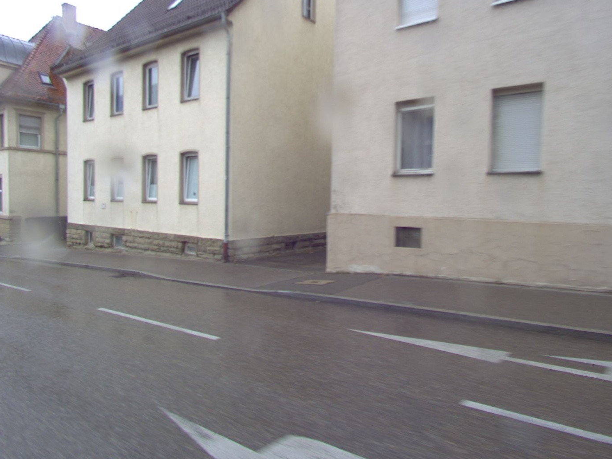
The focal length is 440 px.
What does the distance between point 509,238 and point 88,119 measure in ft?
53.1

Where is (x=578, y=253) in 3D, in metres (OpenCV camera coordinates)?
(4.43, 0.38, 7.40)

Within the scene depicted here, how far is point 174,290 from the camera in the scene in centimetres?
1402

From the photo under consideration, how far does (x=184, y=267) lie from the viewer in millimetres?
11854

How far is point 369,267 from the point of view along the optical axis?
9764 mm

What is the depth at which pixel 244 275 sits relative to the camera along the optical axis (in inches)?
416

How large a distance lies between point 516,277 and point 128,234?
12.5m

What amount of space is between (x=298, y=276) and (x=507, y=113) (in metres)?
5.36

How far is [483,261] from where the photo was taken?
8.34 meters

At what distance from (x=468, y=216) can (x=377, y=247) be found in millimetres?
2009

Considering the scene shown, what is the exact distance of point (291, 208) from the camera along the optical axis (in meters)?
14.6

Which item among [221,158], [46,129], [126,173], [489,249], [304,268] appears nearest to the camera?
[489,249]

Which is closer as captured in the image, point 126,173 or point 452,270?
point 452,270

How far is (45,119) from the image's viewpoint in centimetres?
2351

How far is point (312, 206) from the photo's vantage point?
15.5 metres

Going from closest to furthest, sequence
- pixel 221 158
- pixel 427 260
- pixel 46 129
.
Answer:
pixel 427 260, pixel 221 158, pixel 46 129

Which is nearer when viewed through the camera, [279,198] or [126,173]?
[279,198]

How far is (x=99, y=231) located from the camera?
16714mm

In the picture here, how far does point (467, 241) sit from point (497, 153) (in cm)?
167

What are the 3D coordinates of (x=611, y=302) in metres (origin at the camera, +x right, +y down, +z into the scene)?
(4.76, 1.10, 7.14)

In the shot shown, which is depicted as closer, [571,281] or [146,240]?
[571,281]

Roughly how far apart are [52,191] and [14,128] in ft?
11.9

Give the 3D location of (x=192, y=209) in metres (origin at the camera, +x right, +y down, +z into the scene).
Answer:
(-3.46, -0.59, 13.39)
